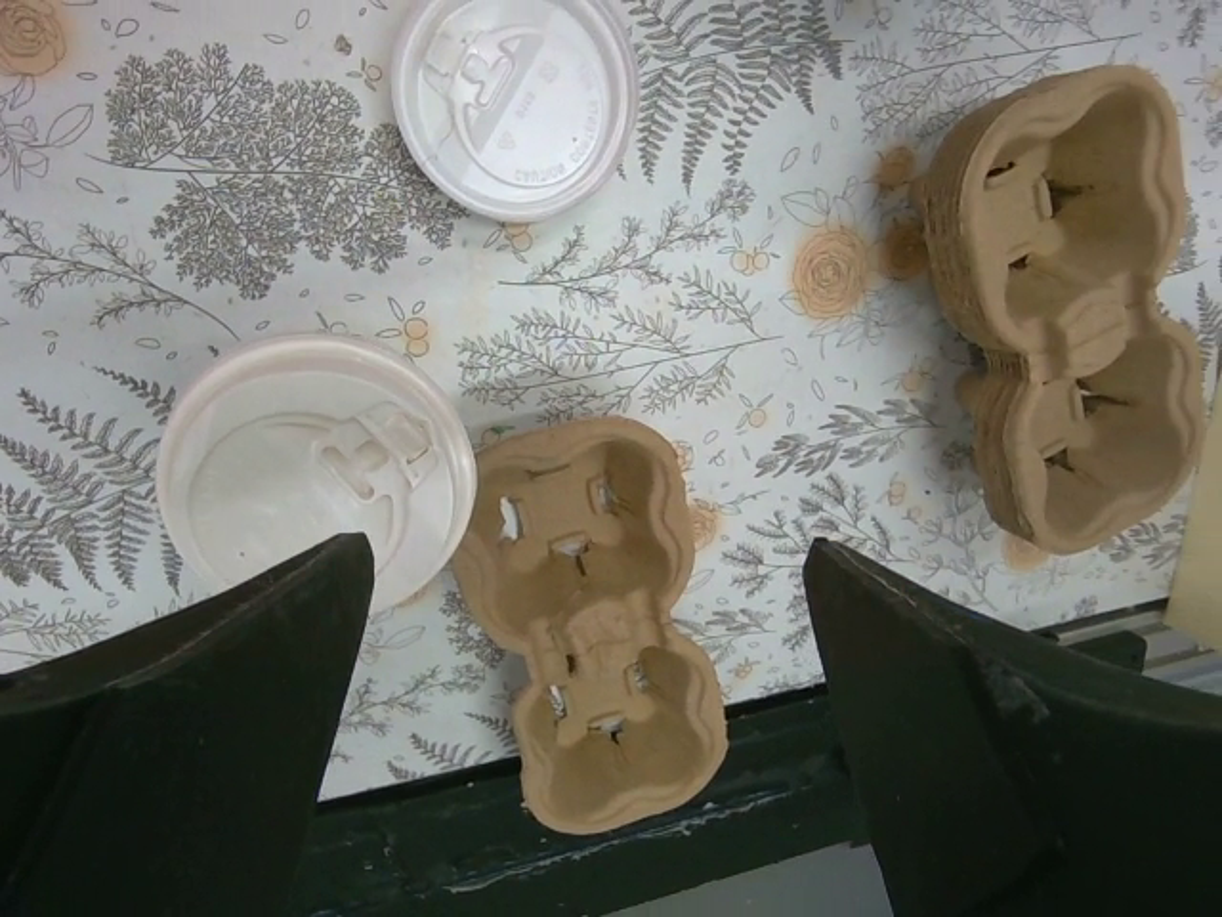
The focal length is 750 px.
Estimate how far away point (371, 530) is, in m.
0.221
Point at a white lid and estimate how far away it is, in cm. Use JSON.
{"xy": [516, 94], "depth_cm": 29.0}
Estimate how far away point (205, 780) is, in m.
0.087
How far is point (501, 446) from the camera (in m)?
0.299
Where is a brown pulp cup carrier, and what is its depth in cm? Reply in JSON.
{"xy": [575, 558], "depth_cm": 36.4}
